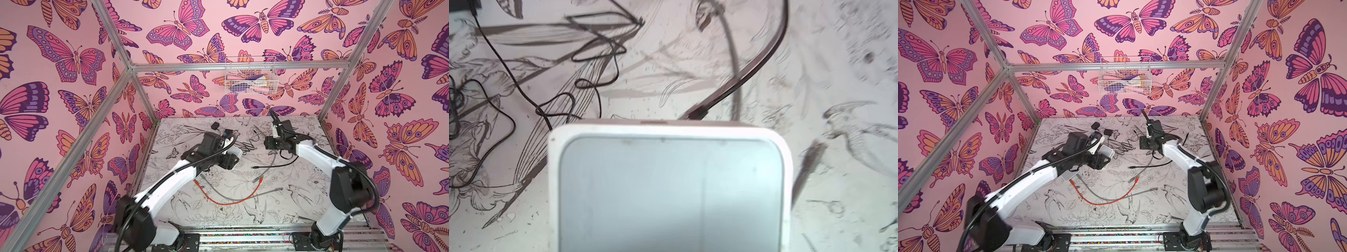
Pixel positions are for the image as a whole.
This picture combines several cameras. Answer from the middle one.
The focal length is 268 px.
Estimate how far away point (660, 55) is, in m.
0.339
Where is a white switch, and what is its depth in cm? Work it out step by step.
Location: (668, 215)
Edge pixels: (549, 241), (788, 241)
Apparent size = 788 - 549 = 239 px
Real size ~ 6.4 cm
Depth = focal length * real size / apparent size = 268 * 6.4 / 239 = 7.2 cm
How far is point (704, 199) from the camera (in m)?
0.074
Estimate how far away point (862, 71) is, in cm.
41.9
